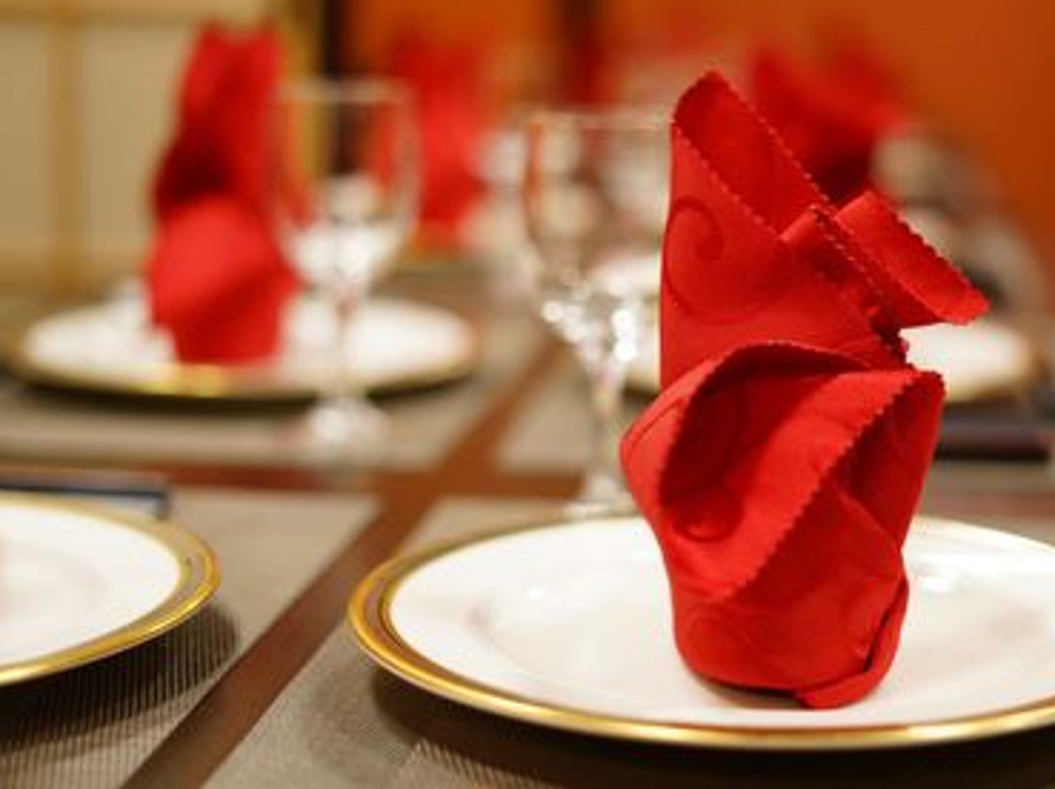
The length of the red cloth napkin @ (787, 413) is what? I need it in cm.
approx. 21.6cm
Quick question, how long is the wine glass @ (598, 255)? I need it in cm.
approx. 17.6cm
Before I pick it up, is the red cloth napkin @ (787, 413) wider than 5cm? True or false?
true
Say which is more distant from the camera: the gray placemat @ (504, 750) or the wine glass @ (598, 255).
the wine glass
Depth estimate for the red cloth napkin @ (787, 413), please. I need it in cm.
approx. 109.2cm
